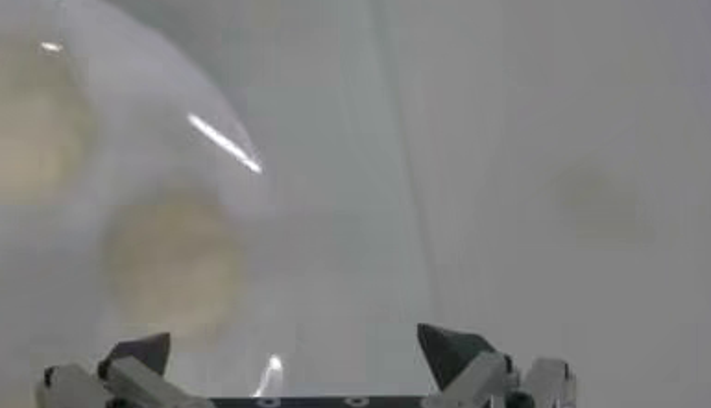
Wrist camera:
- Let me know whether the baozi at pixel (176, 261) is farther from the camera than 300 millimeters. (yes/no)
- Yes.
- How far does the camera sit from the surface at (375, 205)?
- Roughly 52.3 centimeters.
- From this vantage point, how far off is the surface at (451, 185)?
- The camera is 51.6 centimeters from the surface at (451, 185).
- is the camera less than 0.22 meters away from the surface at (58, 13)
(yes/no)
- No.
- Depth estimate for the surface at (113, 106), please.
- The depth is 34.1 centimeters.
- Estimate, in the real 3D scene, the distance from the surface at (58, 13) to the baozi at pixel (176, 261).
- They're about 15.6 centimeters apart.
